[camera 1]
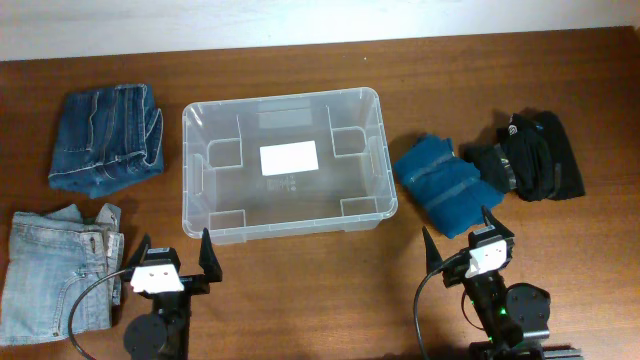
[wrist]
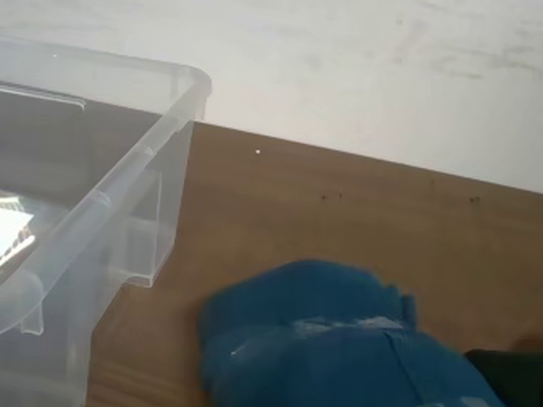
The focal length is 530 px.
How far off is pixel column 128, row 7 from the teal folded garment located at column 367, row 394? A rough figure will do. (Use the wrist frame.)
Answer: 0.52 meters
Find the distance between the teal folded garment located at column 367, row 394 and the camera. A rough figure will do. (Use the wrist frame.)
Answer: 0.23 meters
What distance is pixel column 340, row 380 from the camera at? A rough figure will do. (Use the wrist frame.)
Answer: 0.24 meters
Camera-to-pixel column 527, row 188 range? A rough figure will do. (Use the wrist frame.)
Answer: 0.61 meters
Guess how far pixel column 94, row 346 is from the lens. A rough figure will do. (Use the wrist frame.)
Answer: 0.32 meters
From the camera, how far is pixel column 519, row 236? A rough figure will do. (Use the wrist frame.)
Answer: 0.52 meters
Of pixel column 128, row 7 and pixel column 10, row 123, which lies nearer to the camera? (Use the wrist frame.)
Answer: pixel column 10, row 123
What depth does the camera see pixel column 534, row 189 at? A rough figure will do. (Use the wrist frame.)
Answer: 0.61 meters
